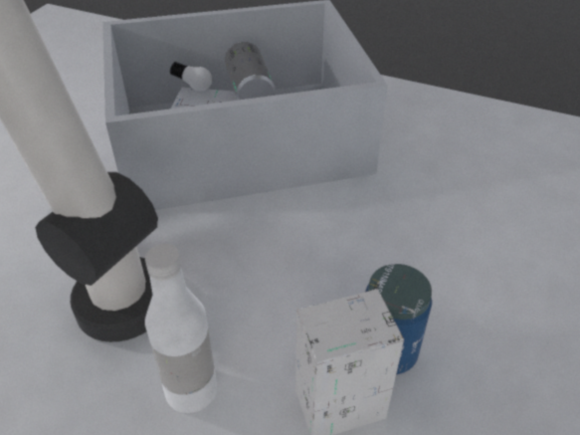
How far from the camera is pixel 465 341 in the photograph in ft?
2.433

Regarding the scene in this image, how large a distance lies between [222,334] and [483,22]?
239.7 cm

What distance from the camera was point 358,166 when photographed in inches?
37.48

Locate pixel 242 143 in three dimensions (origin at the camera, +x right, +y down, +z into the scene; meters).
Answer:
(-0.070, -0.108, 0.864)

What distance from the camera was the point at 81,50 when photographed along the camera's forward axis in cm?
126.5

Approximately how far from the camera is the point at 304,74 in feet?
3.753

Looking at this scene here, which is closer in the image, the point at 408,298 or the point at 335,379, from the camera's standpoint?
the point at 335,379

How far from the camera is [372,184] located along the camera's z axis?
954 millimetres

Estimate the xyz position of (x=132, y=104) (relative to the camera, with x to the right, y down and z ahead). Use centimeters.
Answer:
(-29.3, -21.2, 110.1)

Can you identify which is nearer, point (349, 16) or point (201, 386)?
point (201, 386)

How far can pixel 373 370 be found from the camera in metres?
0.585

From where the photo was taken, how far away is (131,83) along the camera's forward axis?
1071mm

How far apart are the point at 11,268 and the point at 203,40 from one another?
498mm

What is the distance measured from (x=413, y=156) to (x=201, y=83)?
0.384 metres

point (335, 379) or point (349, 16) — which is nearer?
point (335, 379)

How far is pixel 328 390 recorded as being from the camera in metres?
0.585

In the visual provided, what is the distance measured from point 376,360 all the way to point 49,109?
398mm
